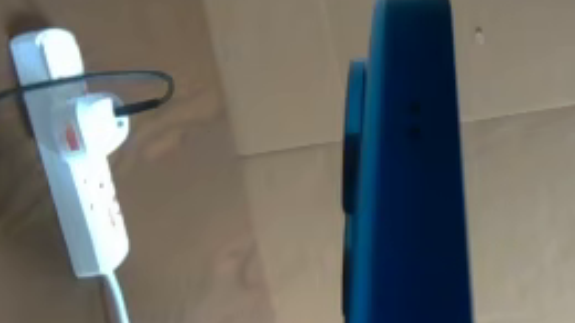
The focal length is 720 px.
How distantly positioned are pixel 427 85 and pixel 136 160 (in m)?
0.690

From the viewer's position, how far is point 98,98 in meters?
0.591

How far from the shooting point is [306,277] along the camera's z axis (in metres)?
1.061

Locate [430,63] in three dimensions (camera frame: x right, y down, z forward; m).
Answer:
(0.019, -0.013, 0.092)

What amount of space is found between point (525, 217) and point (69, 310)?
589 millimetres

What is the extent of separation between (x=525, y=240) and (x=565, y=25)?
0.291 meters

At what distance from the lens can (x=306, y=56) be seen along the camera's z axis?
0.970 meters

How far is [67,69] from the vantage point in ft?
2.004

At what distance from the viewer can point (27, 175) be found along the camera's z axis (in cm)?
59.2

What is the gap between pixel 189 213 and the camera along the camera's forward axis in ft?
2.831

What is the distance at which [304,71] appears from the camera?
0.977 metres

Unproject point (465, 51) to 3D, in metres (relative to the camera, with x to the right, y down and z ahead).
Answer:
(0.232, -0.141, 0.904)

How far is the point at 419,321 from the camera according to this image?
71mm

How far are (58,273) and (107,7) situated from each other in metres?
0.283

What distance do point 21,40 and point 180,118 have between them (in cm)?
29.8

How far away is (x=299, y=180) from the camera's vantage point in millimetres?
1025

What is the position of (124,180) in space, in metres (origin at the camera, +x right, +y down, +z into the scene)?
(-0.155, 0.018, 0.735)
